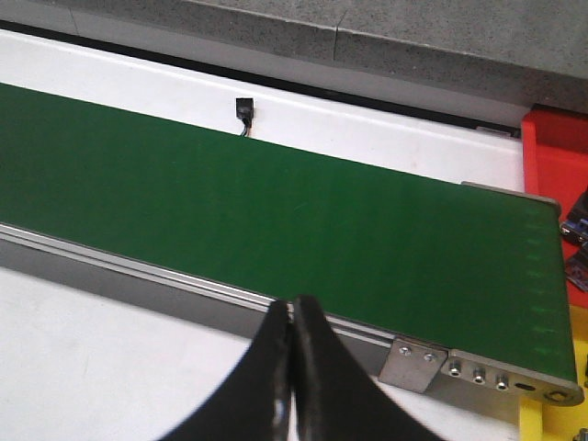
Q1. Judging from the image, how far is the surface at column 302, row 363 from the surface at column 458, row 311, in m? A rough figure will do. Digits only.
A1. 0.24

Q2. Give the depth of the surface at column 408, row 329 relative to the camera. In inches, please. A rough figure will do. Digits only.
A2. 11

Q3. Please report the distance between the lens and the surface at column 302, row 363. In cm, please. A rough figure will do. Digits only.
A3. 9

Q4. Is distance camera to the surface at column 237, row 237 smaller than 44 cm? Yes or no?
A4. Yes

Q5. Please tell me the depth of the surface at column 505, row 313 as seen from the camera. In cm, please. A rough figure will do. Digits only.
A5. 30

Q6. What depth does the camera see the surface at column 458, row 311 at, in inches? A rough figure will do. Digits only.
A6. 12

